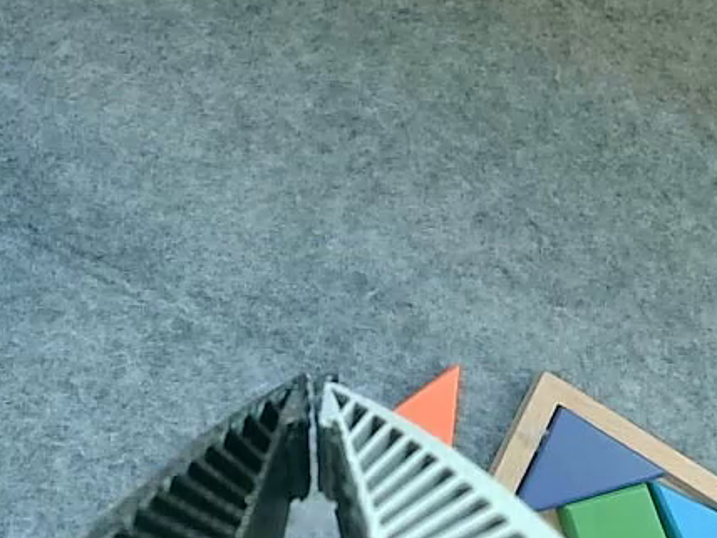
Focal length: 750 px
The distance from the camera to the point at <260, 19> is 0.34 m.
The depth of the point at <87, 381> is 0.27 m.
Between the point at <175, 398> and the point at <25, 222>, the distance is 0.09 m.
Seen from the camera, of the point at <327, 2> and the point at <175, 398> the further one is the point at <327, 2>.
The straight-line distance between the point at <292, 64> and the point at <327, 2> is 0.04 m.
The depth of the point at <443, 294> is 0.31 m.
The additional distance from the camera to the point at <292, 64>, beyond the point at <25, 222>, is 0.05 m.
